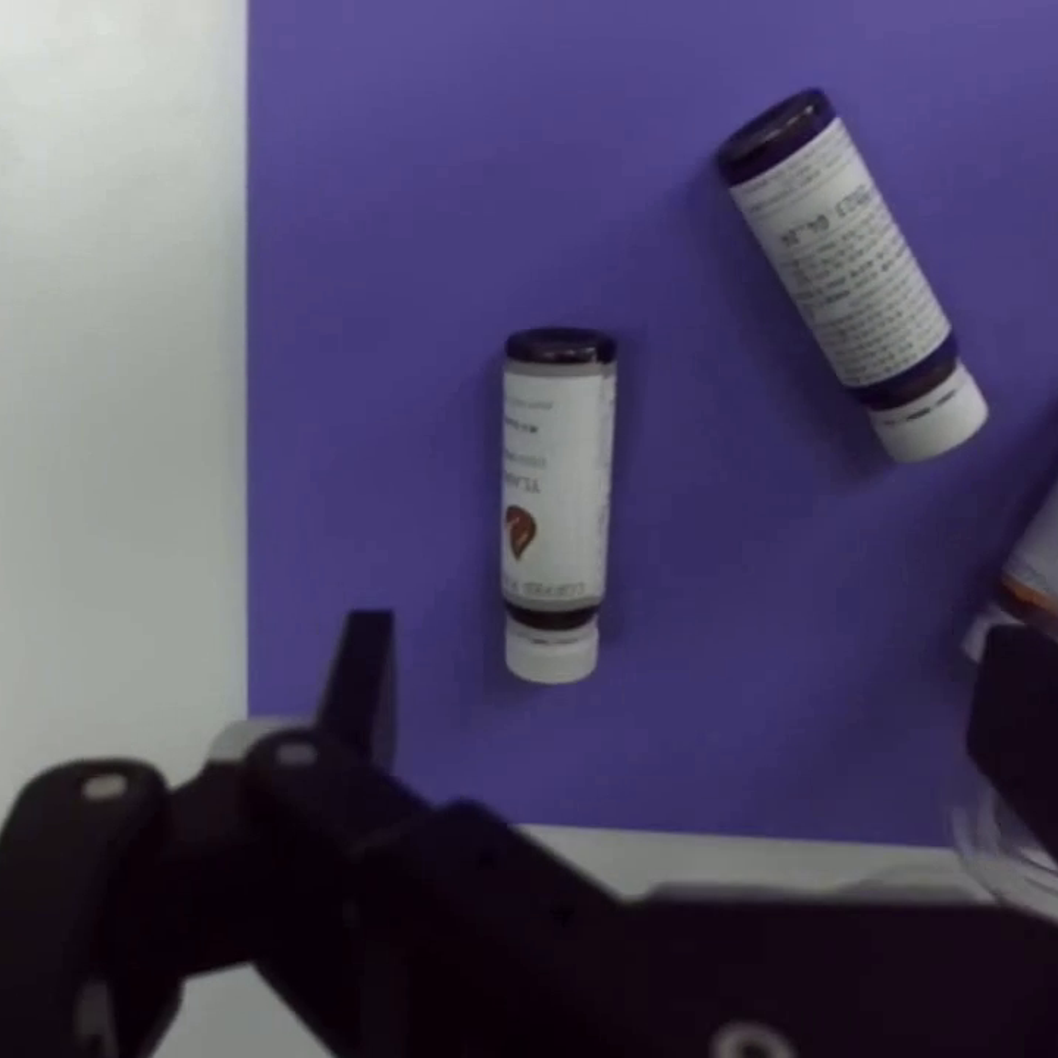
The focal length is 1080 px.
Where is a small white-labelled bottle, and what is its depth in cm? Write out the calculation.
Location: (557, 492)
Edge pixels: (554, 685), (560, 328)
Span in pixels = sqrt((560 - 554)^2 + (685 - 328)^2) = 357 px
True span ≈ 8.5 cm
Depth = focal length * true span / span in pixels = 1080 * 8.5 / 357 = 25.7 cm
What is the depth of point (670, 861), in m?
0.29
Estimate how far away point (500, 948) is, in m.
0.08
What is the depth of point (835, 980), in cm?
8.7
